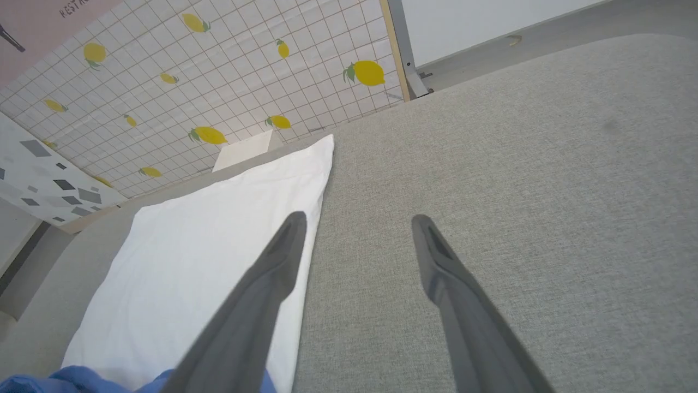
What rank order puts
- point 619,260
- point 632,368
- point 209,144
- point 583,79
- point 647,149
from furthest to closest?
1. point 209,144
2. point 583,79
3. point 647,149
4. point 619,260
5. point 632,368

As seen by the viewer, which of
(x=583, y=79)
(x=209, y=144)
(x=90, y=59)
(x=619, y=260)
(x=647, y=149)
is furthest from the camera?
(x=209, y=144)

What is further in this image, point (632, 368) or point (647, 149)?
point (647, 149)

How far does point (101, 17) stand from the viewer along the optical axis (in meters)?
0.66

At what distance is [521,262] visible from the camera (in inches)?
7.23

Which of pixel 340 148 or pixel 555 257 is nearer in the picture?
pixel 555 257

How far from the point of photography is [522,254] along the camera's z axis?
18.7 cm

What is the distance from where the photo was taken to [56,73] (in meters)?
0.75

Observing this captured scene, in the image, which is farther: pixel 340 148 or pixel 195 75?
pixel 195 75

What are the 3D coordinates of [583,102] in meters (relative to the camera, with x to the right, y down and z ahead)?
(0.228, -0.090, 0.254)

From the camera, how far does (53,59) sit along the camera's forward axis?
0.72 metres

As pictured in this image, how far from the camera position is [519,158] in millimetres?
236

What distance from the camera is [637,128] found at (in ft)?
0.71

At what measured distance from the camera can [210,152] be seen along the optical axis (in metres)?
1.02

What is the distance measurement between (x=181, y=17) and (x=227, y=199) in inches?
24.68

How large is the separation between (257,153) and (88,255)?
1.715ft

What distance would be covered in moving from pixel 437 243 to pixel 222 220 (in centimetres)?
30.7

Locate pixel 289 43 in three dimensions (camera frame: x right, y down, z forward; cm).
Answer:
(-16.7, -42.3, 74.3)

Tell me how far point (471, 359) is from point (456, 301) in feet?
0.05

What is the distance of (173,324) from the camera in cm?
25.9

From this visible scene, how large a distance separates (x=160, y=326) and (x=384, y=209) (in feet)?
0.83

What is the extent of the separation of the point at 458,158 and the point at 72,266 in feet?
2.04

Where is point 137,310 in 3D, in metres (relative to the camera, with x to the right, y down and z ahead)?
(-0.234, 0.127, 0.289)
